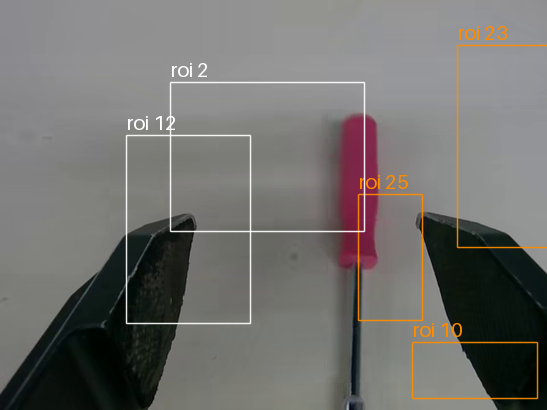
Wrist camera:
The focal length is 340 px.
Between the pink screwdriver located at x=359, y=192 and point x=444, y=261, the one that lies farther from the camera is the pink screwdriver located at x=359, y=192.
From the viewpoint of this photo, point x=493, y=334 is 2.6 inches away.
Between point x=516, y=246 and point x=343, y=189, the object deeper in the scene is point x=343, y=189.
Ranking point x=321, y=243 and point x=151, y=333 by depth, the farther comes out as point x=321, y=243.
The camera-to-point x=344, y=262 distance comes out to 6.3 inches.
